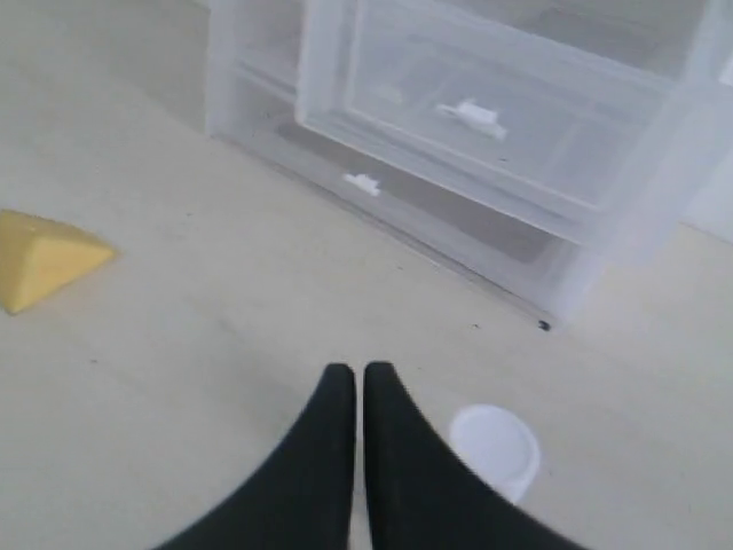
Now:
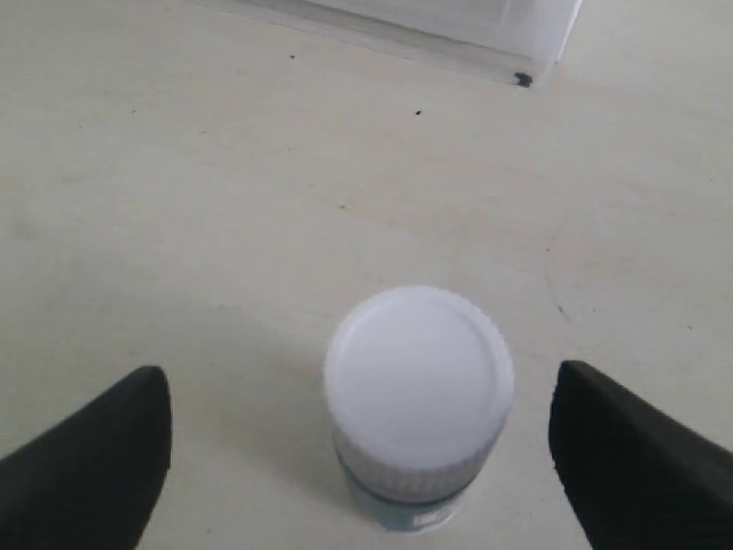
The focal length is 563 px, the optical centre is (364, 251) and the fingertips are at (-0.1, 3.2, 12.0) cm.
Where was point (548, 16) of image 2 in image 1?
[567, 294]
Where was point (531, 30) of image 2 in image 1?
[554, 297]
